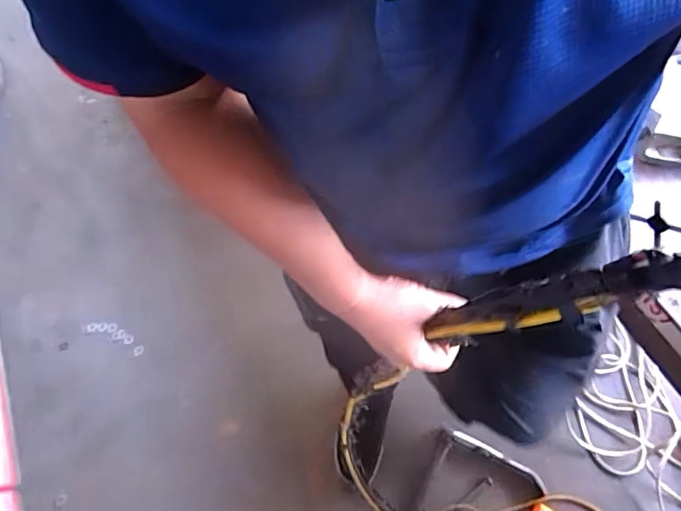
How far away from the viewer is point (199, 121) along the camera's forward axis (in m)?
0.41

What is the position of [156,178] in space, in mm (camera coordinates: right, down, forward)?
(-599, -255, 1681)

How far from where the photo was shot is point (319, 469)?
3.928 ft

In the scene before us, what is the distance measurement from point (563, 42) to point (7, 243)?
161.3 cm

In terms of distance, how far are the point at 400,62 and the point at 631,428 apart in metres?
1.33

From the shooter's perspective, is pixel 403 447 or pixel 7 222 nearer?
pixel 403 447

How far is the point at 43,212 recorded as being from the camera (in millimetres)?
1556

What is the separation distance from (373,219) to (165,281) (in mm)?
1170

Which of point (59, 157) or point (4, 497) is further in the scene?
point (59, 157)

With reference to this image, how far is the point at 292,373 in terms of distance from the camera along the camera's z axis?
1.29m

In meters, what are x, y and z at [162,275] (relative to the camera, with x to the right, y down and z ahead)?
(-0.510, 0.053, 1.495)

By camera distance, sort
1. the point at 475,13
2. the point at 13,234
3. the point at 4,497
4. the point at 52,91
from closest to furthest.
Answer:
the point at 475,13
the point at 4,497
the point at 13,234
the point at 52,91

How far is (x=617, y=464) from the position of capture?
1.20m

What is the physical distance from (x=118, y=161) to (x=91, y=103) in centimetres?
25.3

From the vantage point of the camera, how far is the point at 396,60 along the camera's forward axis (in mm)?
228

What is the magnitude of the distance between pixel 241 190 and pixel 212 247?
44.62 inches

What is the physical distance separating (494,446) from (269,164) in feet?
3.34

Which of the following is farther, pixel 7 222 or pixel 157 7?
pixel 7 222

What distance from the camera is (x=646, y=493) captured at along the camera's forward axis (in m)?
1.17

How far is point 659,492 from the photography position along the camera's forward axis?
1161 mm

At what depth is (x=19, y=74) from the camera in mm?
1905

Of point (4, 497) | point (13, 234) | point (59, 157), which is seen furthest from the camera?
point (59, 157)

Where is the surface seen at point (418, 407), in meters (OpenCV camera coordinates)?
(0.182, 0.352, 1.188)
